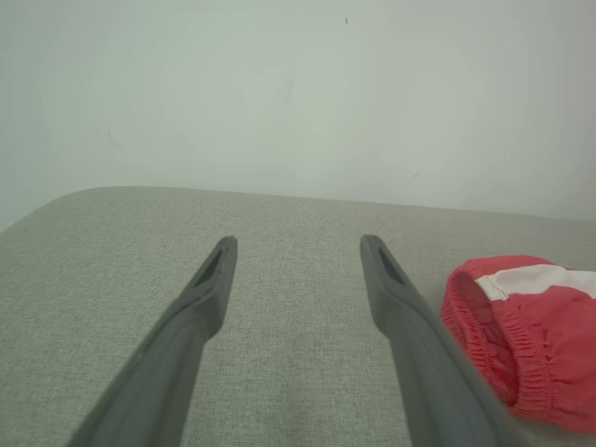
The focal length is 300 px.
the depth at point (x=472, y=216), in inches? 17.5 in
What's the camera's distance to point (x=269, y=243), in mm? 320 mm
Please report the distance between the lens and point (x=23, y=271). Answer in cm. 26.4 cm
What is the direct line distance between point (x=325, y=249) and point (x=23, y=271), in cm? 28.8 cm
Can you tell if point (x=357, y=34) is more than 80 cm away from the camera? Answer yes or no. no
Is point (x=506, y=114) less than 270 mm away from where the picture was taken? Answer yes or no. no
